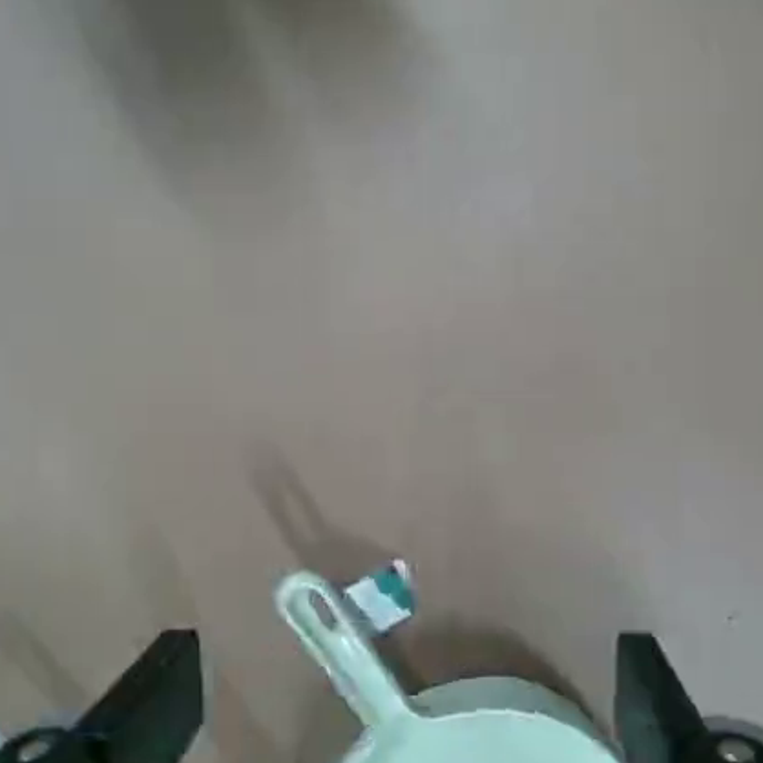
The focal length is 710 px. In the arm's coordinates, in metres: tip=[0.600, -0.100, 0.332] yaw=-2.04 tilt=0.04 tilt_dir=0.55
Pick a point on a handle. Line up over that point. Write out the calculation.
Handle: pixel (311, 605)
Where the gripper would land: (461, 434)
Error right in the image ≈ -0.093 m
Error up in the image ≈ -0.100 m
Image right, in the arm's axes = (cos(yaw), sin(yaw)) = (cos(-2.04), sin(-2.04)) = (-0.452, -0.892)
Image up, in the arm's axes = (-sin(yaw), cos(yaw)) = (0.892, -0.452)
Move = error right × image right + error up × image up = -0.093 × (-0.452, -0.892) + (-0.100) × (0.892, -0.452) = (-0.047, 0.128) m
Goal = tip + move = (0.600, -0.100) + (-0.047, 0.128) = (0.553, 0.028) m
Length of the move = √((-0.047)² + 0.128²) = 0.136 m
Lined up to begin with (within 0.02 m)? 0.136 ≥ 0.02, so no
